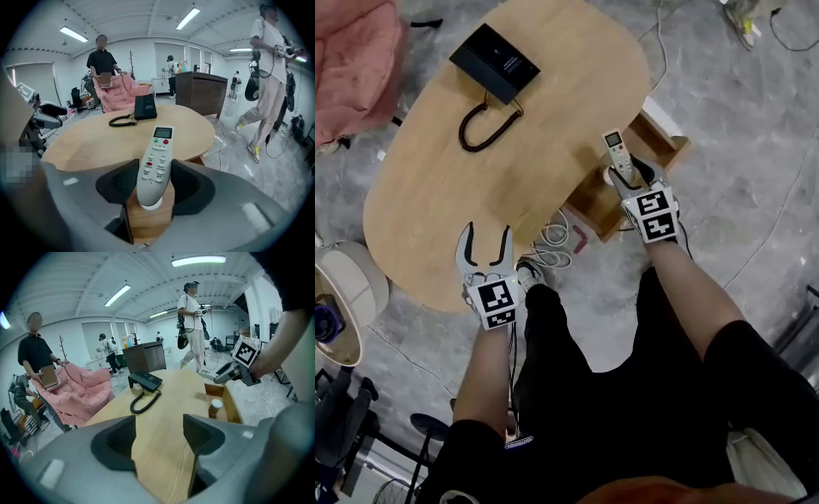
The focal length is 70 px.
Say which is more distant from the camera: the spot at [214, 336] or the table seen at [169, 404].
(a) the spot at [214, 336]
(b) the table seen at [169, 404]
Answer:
a
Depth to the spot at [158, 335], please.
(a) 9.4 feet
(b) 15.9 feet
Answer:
b
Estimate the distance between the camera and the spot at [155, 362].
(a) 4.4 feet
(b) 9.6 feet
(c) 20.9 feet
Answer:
a
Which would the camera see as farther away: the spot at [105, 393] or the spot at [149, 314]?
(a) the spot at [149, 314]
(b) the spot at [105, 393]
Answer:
a
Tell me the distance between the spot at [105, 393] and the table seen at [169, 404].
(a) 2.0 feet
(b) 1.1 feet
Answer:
a
